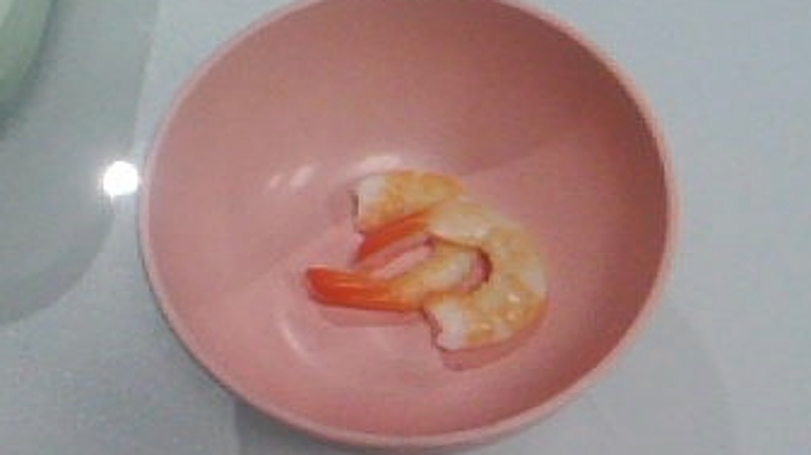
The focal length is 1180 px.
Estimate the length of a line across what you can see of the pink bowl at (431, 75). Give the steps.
Real size ≈ 12.7 cm
Edges: (208, 66), (607, 365)
Size in pixels = √((607 − 208)² + (365 − 66)²) = 499 px
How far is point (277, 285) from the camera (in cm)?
33.1
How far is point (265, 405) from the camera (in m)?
0.263
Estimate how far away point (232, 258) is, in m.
0.322
